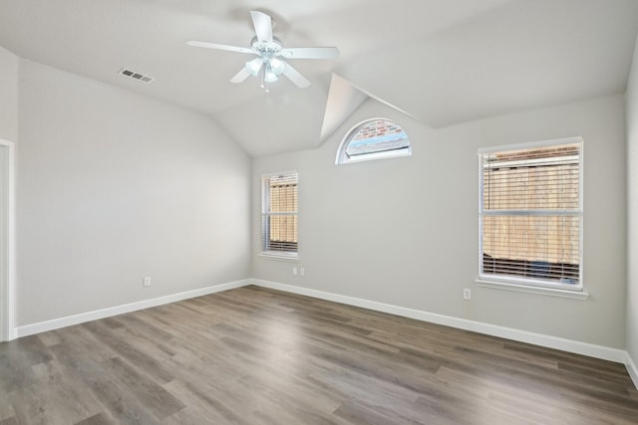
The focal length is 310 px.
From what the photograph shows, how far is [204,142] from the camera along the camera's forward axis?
5.14 meters

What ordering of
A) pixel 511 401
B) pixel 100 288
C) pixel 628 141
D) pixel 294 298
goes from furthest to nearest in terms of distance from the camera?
1. pixel 294 298
2. pixel 100 288
3. pixel 628 141
4. pixel 511 401

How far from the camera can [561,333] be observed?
9.84 feet

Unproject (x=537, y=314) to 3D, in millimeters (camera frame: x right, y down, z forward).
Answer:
(2216, 1030, 3105)

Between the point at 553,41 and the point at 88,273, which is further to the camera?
the point at 88,273

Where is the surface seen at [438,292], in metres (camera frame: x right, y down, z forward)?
(1.45, 0.97, 3.72)

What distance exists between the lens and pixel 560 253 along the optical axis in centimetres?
308

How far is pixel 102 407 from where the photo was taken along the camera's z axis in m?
2.12

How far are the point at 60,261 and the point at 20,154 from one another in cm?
125

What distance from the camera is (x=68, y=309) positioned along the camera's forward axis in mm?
3664

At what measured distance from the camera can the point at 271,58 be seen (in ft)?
8.87

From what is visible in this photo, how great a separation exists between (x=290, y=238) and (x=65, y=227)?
3.11 m

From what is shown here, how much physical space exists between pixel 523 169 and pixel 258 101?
3.48 meters

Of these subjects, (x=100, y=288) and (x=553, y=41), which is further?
(x=100, y=288)

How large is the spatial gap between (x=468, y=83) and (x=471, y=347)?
2.63 metres

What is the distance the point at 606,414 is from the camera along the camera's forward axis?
205 centimetres

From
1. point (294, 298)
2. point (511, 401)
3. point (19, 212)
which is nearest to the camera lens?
point (511, 401)

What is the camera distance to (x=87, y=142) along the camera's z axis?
12.6 ft

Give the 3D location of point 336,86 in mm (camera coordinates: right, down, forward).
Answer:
(216, -1569, 3799)

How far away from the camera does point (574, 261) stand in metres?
3.01

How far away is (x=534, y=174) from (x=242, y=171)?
4535 millimetres

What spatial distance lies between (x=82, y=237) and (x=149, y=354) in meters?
1.90

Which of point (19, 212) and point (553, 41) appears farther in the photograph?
point (19, 212)
